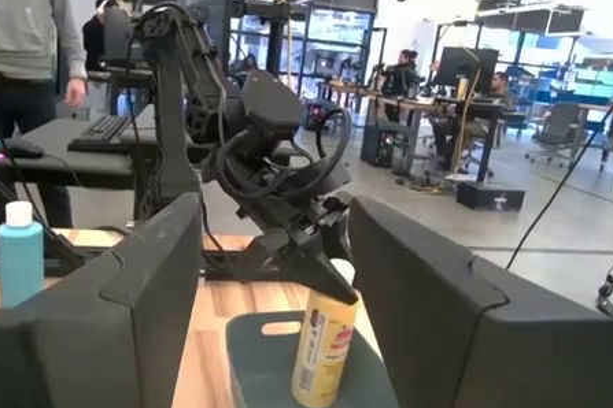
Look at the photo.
**Is the separation between the yellow paint bottle and the tool tip below 910 millimeters? (yes/no)**
Yes

